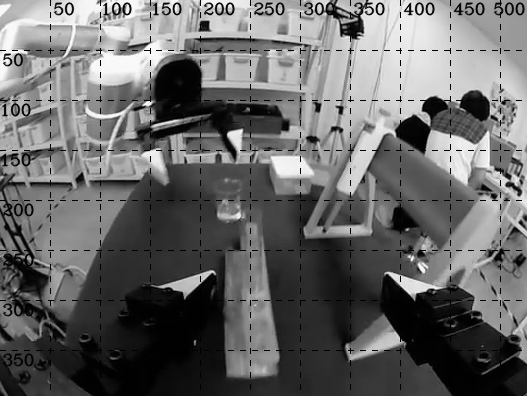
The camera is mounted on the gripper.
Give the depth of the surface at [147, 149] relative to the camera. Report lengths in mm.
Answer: Around 237 millimetres
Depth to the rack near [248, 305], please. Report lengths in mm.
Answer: Around 264 millimetres
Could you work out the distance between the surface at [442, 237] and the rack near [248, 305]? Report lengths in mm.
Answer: Around 234 millimetres
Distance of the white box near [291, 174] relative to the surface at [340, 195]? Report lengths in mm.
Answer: Around 279 millimetres
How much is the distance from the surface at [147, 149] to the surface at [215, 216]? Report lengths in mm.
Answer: Around 330 millimetres
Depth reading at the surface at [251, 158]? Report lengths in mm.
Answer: Around 2134 millimetres
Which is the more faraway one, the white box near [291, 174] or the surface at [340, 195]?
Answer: The white box near [291, 174]
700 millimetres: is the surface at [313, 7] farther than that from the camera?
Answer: Yes
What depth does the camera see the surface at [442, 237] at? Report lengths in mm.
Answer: Around 177 millimetres
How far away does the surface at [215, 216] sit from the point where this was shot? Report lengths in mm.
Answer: Around 553 millimetres
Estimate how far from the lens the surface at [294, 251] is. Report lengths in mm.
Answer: Around 464 millimetres
